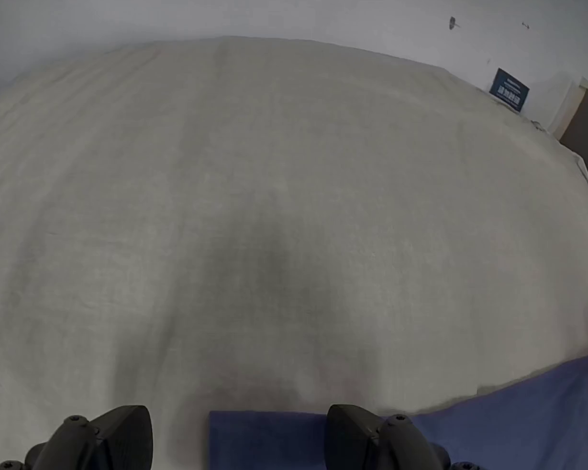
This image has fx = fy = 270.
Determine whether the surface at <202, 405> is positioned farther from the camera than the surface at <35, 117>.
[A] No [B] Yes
[A] No
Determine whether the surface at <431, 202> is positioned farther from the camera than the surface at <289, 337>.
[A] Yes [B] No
[A] Yes
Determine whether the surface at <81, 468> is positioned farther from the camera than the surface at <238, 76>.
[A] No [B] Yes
[A] No
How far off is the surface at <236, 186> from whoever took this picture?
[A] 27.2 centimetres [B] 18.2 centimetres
[B] 18.2 centimetres
